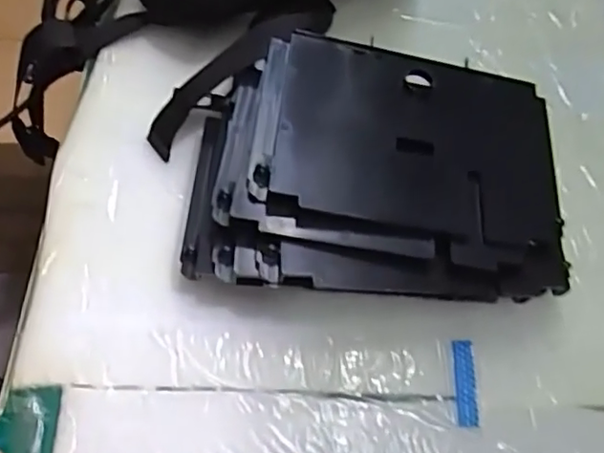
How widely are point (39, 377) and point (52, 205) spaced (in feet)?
0.37

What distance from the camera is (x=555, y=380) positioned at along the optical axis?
13.32 inches

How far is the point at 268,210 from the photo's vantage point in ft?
1.08

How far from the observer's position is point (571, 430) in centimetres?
32.7

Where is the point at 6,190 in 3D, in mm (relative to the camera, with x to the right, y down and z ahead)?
(-406, -49, 825)

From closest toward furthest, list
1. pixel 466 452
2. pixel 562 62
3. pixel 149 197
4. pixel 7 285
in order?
1. pixel 466 452
2. pixel 149 197
3. pixel 562 62
4. pixel 7 285

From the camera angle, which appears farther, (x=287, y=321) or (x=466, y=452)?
(x=287, y=321)

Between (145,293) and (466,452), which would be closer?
(466,452)

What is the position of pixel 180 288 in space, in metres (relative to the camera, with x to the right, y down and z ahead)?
(-0.075, 0.038, 0.365)

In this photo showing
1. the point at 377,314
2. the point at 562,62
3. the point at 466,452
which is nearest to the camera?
the point at 466,452

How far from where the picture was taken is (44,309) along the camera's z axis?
0.36 m

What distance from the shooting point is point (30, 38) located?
466 millimetres

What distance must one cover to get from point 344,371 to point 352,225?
86 mm

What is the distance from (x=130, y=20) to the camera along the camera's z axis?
45.4 cm

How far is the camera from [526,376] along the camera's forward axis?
0.34 metres

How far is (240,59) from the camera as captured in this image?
0.38m

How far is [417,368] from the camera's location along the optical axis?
344 millimetres

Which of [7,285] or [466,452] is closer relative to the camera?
[466,452]

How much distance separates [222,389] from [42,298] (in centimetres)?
12.4

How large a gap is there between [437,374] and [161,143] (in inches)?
9.08

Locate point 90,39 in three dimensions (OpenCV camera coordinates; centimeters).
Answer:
(-16.2, -14.3, 45.7)

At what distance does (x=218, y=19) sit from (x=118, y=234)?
18.4 cm

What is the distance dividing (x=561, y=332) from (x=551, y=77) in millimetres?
204
